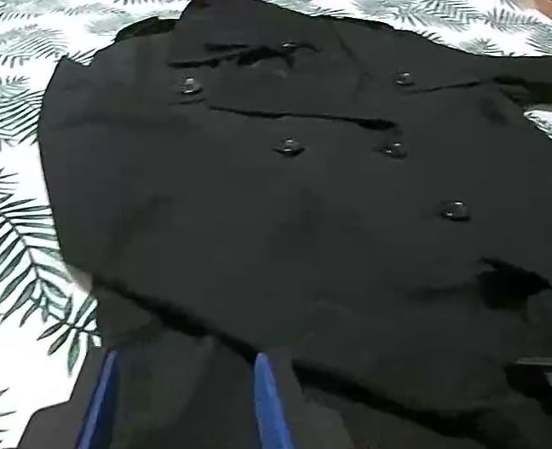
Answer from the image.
Compute the depth of point [86, 181] in camera coordinates. [cm] Roughly is fine.
34

between point [248, 141] and point [441, 208] which is further from camera
point [248, 141]

When you look at this photo, can you tell me which of the two, point [75, 238] or point [197, 379], is positioned farther away from the camera that took it?
point [75, 238]

From where this photo was taken, how far away is point [387, 160] in cm? Roughly is fine.
41

Let me know the depth of point [135, 370]. [cm] Roughly is fine.
22

Estimate, in the real 3D scene, the distance from point [441, 208] to point [135, 370]. [cm] Roughly is fine.
24

